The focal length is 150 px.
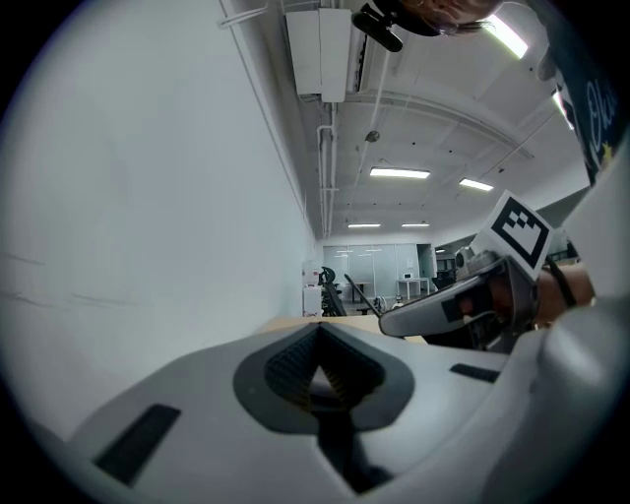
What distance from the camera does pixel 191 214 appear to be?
0.367 meters

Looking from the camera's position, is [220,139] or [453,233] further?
[453,233]

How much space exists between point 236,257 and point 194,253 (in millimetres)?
233

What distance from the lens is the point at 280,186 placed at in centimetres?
122.3

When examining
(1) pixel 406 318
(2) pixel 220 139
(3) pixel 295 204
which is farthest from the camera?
(3) pixel 295 204

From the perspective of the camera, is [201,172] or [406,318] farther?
[201,172]

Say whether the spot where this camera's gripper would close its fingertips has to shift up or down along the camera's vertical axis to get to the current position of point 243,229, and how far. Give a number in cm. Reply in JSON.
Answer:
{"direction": "up", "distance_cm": 15.6}

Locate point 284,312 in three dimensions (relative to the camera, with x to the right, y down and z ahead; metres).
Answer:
(-0.271, 0.545, 1.247)

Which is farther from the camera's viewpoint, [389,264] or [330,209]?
[389,264]

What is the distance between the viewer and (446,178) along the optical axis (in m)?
2.928

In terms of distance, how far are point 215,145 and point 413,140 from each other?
3.220 metres

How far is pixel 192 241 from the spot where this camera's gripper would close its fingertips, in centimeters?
47.3

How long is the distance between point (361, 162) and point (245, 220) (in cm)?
220.1

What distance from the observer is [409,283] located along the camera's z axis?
4.825 metres

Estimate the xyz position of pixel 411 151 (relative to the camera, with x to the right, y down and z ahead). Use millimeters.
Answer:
(1931, -2013, 2338)

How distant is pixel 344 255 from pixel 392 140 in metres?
3.682

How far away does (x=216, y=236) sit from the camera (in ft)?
1.587

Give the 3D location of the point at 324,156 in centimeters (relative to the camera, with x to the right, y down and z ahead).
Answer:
(11.6, -126.8, 177.7)

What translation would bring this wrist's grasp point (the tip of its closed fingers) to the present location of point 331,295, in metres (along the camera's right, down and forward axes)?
(0.113, 0.292, 1.006)

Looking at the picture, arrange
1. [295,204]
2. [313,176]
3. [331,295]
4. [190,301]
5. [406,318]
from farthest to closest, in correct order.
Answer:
[313,176]
[295,204]
[331,295]
[190,301]
[406,318]

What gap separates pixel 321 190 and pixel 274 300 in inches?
84.39

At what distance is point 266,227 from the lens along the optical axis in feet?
3.097

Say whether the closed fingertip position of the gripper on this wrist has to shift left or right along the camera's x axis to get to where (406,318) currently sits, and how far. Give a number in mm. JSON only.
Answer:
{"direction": "right", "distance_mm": 76}

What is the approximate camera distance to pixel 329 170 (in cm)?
221.7

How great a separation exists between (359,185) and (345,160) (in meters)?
1.045

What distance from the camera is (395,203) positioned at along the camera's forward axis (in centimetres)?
452.8

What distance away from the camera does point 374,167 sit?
6.830ft
